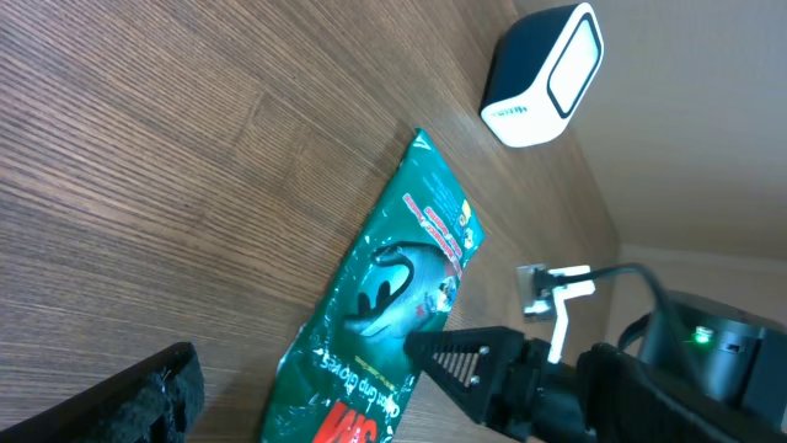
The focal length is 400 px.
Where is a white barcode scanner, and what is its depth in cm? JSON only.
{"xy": [550, 47], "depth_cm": 35.8}
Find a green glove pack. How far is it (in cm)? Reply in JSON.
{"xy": [346, 374], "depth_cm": 26.7}
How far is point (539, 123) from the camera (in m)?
0.396
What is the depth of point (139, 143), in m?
0.179
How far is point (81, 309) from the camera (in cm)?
16.7
